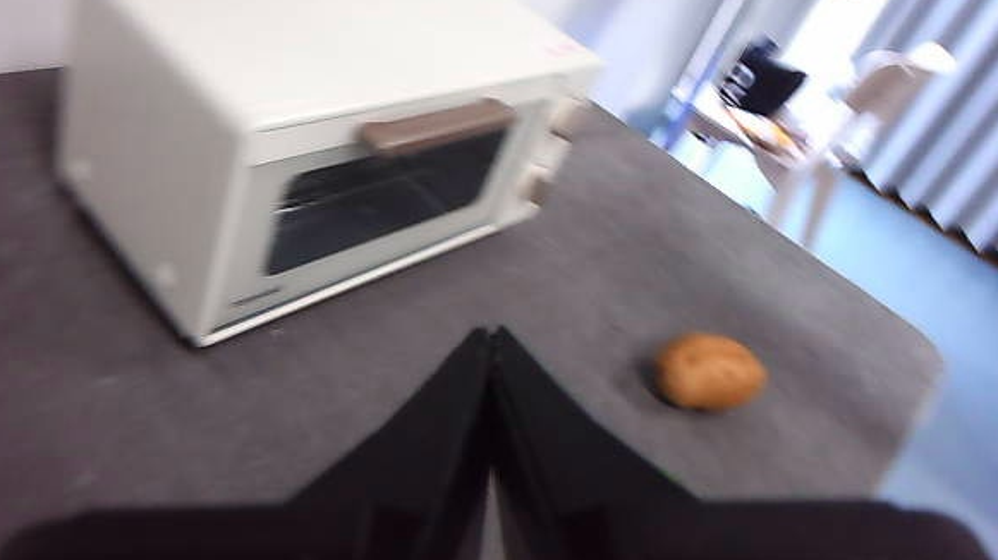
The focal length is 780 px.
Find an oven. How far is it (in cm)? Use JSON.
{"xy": [323, 119], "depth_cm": 45.8}
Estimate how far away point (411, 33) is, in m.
0.579
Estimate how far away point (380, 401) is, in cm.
55.8
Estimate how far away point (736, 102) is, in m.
2.053
